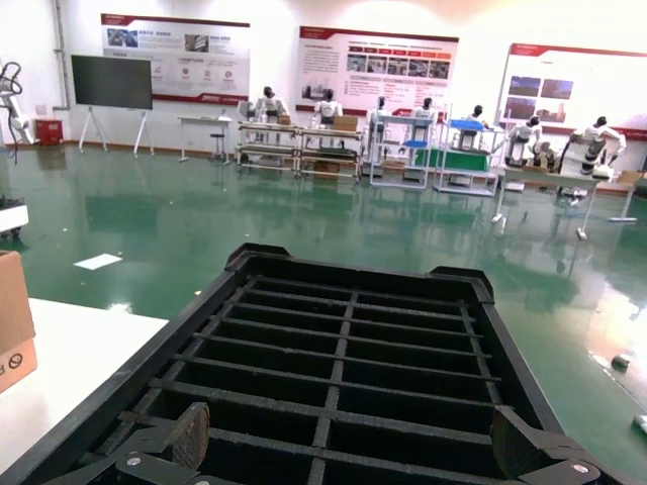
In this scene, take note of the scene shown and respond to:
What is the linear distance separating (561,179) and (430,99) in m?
2.52

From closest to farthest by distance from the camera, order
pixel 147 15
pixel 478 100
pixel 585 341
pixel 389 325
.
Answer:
1. pixel 389 325
2. pixel 585 341
3. pixel 478 100
4. pixel 147 15

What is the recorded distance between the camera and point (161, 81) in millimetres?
6551

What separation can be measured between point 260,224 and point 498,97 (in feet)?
13.96

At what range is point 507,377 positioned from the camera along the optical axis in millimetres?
348

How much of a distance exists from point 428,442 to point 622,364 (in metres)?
2.38

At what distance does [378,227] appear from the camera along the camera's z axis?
3.94 m

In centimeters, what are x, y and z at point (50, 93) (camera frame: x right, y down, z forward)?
(-444.4, -244.9, 631.5)

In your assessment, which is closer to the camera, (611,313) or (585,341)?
(585,341)

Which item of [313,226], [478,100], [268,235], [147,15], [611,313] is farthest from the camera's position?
[147,15]

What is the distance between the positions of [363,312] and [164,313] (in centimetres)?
187.5

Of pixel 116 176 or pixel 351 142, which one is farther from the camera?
pixel 351 142

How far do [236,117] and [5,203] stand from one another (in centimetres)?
419.4

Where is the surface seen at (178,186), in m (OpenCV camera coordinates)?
(-1.868, -0.747, 5.020)

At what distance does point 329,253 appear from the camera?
314.8 cm

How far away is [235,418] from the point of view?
1.049ft

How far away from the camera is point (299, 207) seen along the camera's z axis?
4432 mm

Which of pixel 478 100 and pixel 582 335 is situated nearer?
pixel 582 335

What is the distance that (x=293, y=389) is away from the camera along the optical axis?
0.35m

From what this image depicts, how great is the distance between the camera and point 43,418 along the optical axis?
1.448 ft

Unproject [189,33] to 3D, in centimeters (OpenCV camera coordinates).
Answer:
(-220.4, -342.7, 636.3)

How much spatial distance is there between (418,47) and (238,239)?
14.316ft

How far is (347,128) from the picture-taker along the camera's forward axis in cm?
584.8
